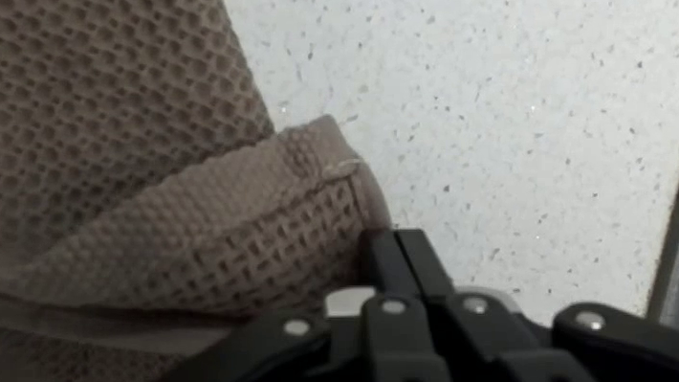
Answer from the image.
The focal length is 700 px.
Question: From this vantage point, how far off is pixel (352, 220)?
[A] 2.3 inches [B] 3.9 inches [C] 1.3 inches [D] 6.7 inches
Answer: [D] 6.7 inches

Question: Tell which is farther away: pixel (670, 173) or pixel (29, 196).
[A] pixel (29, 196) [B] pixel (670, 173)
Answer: [B] pixel (670, 173)

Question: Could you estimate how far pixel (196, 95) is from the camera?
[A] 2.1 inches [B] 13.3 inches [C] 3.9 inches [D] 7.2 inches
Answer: [D] 7.2 inches

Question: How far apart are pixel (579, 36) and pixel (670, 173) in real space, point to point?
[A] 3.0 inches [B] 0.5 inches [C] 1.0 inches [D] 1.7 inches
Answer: [A] 3.0 inches

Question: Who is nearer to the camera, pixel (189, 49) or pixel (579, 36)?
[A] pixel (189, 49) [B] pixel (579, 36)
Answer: [A] pixel (189, 49)

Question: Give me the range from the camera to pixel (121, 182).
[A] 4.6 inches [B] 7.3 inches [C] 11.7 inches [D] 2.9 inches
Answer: [B] 7.3 inches

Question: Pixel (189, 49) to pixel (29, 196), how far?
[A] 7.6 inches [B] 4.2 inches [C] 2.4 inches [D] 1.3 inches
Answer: [C] 2.4 inches

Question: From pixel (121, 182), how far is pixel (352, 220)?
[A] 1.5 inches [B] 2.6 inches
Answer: [B] 2.6 inches

